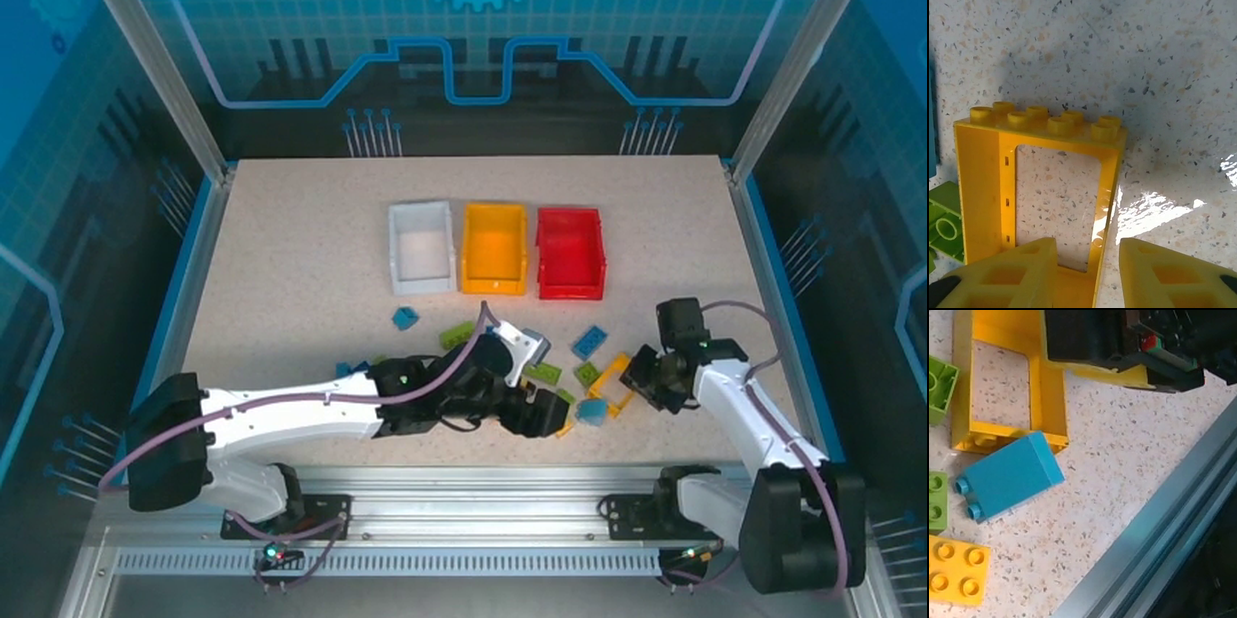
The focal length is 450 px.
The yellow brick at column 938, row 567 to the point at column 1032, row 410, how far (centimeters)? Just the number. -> 12.8
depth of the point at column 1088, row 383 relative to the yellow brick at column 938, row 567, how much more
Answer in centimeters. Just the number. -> 12.1
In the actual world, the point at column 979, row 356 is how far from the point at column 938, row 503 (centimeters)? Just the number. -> 11.4
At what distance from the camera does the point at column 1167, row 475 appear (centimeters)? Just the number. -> 36.0
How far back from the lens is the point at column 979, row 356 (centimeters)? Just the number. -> 30.3
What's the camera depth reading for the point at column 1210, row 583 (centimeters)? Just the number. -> 33.0
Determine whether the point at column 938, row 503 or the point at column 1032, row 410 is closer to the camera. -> point at column 938, row 503
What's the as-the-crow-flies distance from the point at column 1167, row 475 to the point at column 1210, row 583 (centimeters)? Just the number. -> 9.0
